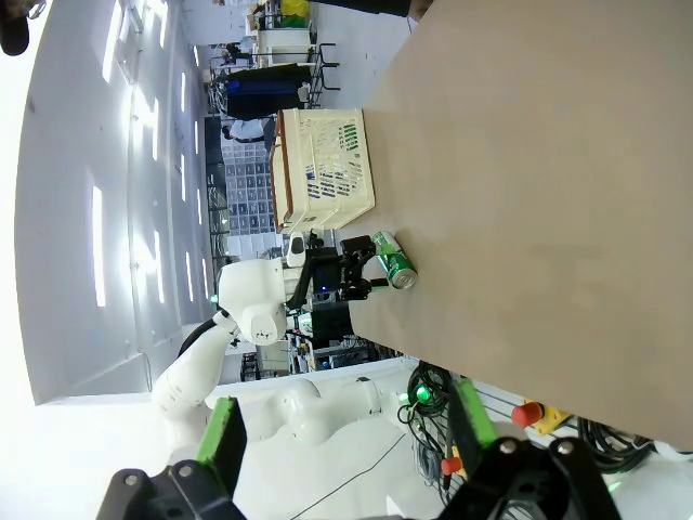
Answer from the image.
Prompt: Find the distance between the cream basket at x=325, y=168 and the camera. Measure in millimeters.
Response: I'd say 884 mm.

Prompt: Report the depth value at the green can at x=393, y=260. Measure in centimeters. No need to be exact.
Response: Around 73 cm.

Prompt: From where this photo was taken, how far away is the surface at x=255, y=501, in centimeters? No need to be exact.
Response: Maybe 167 cm.

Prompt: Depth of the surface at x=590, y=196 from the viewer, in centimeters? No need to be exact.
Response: I'd say 32 cm.

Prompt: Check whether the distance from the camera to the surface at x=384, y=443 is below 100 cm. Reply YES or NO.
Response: NO

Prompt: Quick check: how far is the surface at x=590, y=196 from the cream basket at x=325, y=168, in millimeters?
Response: Approximately 650 mm.

